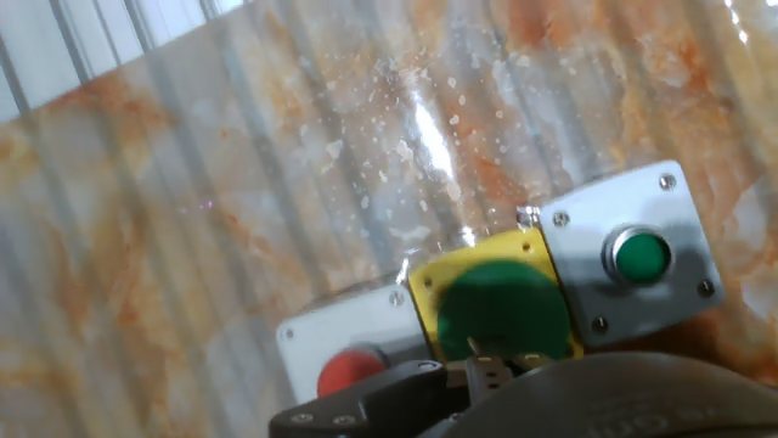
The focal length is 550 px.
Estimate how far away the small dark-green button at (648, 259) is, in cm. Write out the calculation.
Actual span: about 2.4 cm
Opposite edges: (616, 259), (670, 259)
Apparent span = 670 - 616 = 54 px
Distance from the camera = focal length * actual span / apparent span = 550 * 2.4 / 54 = 24.4 cm
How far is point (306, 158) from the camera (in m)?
0.343
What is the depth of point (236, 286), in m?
0.348
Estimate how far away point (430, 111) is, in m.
0.338
